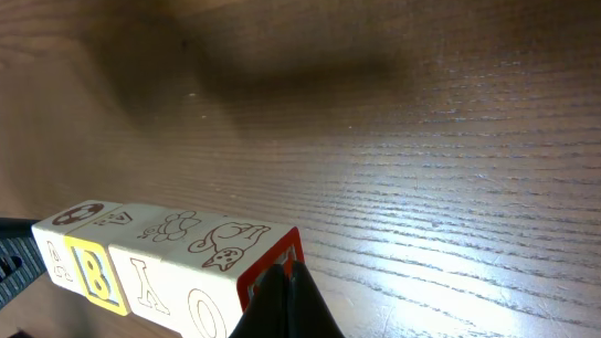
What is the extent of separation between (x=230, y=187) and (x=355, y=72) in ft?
0.38

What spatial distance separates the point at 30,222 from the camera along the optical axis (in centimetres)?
16.2

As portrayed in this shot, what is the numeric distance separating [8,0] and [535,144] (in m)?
0.46

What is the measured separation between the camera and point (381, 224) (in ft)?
0.64

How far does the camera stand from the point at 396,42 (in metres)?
0.17

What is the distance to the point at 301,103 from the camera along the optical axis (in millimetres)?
202

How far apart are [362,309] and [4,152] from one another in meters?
0.46

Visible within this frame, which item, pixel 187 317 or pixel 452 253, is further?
pixel 452 253

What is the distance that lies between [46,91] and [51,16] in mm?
74

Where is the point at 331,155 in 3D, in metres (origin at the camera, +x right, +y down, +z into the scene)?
(0.017, -0.008, 0.200)

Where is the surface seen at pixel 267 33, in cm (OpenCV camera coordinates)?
(-1.9, -7.7, 20.2)

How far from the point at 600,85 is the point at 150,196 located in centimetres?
28.5

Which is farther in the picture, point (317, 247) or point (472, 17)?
point (317, 247)

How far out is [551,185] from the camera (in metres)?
0.15

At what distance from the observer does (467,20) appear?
15.4 centimetres

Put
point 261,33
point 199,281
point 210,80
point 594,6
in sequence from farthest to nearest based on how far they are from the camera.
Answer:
point 210,80 > point 261,33 > point 594,6 > point 199,281

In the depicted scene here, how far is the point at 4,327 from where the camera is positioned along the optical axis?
1.862ft

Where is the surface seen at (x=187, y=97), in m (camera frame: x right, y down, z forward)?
(-0.079, -0.050, 0.244)

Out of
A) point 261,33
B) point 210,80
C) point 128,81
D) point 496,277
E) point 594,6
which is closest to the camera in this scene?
point 594,6

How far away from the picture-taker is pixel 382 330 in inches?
8.28

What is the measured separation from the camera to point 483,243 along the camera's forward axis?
172mm

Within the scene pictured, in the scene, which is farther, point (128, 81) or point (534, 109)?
point (128, 81)

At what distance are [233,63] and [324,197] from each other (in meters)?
0.10
